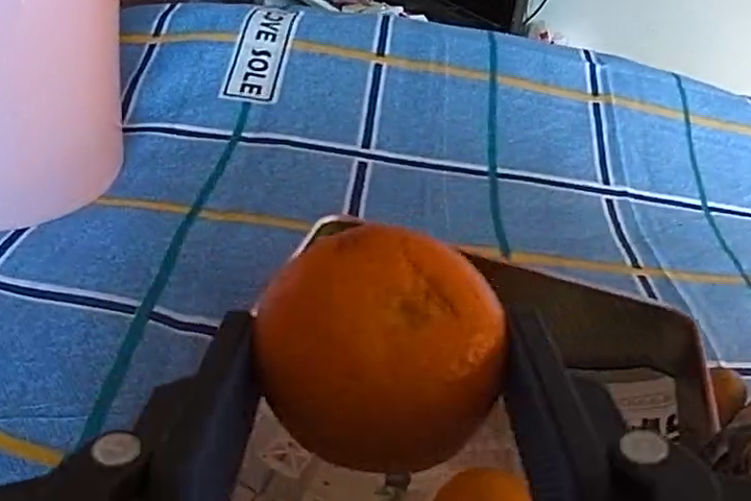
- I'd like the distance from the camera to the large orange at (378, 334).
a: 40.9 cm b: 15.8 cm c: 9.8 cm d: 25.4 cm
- c: 9.8 cm
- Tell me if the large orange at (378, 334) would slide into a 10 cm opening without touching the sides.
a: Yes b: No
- a: Yes
